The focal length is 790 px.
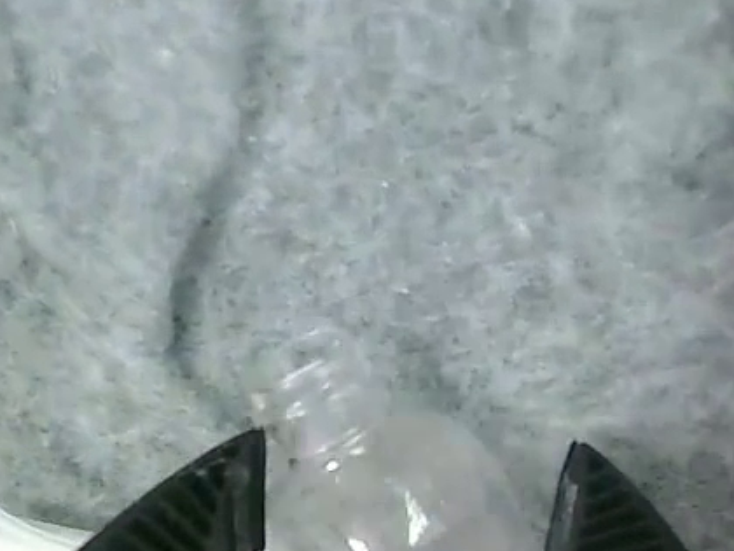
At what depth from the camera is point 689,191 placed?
4.98 inches

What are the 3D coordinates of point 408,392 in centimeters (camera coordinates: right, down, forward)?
(0.8, 2.2, 14.7)

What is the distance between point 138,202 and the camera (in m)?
0.14

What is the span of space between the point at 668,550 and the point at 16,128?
0.12 metres

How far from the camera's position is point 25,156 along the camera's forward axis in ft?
0.47

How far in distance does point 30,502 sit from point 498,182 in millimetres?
123

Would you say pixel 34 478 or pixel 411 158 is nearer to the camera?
pixel 411 158

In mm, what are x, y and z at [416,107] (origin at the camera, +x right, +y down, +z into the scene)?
(8, -27, 128)

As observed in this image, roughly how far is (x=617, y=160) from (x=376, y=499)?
8.0 cm

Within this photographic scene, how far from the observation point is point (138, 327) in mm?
151

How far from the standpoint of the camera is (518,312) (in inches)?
5.43

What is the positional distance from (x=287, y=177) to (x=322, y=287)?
0.068ft

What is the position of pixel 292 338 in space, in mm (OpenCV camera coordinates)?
(-14, 12, 147)

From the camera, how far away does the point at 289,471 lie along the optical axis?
159 millimetres

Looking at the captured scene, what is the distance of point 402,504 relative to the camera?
0.16 m

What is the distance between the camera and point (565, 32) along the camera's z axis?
0.12m

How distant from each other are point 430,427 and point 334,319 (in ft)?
0.09

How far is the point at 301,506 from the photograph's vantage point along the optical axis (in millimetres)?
162
